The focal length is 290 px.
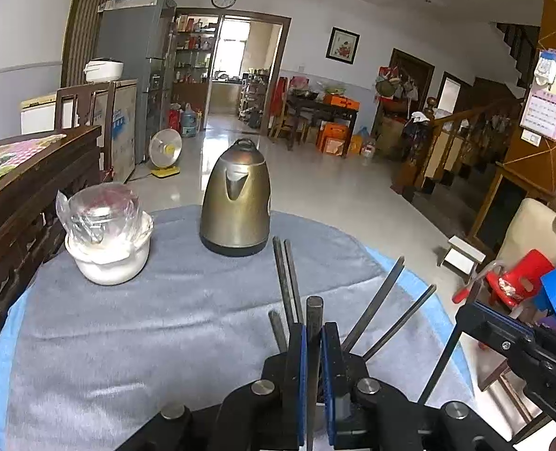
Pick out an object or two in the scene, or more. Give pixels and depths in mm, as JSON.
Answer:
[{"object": "white bowl", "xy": [111, 259], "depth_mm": 418}, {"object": "kettle", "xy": [236, 203], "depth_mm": 560}, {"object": "table", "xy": [122, 357], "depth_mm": 348}]

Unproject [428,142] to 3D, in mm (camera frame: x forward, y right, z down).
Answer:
(2800, 1638, -974)

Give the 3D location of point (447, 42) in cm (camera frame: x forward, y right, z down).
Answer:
(390.6, 300.9, -359.5)

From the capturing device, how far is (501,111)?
108.70 inches

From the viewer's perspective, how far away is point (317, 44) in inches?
155.29

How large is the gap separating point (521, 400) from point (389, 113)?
488.2cm

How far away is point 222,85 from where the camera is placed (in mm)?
4544

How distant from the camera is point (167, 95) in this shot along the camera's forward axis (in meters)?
3.39

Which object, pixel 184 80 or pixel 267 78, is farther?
pixel 267 78

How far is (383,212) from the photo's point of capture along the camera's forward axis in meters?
2.58

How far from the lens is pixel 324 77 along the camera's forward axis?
13.959ft

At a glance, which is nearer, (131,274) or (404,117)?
(131,274)

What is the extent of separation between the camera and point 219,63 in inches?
167.46

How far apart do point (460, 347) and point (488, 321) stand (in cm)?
44.3

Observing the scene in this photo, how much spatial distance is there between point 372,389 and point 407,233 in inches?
96.14

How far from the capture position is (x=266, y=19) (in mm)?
3652

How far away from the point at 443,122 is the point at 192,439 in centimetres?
338.6

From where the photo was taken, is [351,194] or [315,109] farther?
[315,109]
